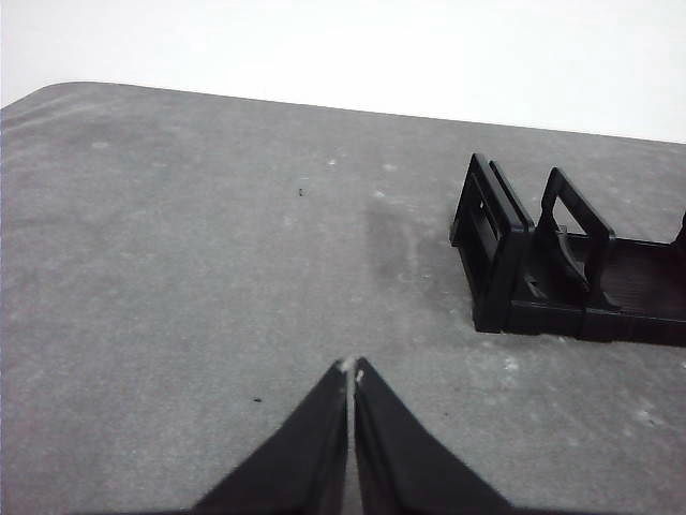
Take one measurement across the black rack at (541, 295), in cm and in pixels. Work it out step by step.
Physical size: about 10.0 cm
Edges: (564, 333), (576, 189)
Apparent size = sqrt((576 - 564)^2 + (333 - 189)^2) = 144 px
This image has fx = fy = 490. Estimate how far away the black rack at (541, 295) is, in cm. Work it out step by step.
Depth = focal length * physical size / apparent size = 490 * 10.0 / 144 = 34.0 cm
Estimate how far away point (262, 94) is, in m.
0.700
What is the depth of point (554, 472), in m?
0.238
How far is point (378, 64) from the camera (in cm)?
67.9
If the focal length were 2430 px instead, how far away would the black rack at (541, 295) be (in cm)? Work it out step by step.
Depth = focal length * physical size / apparent size = 2430 * 10.0 / 144 = 168.8 cm
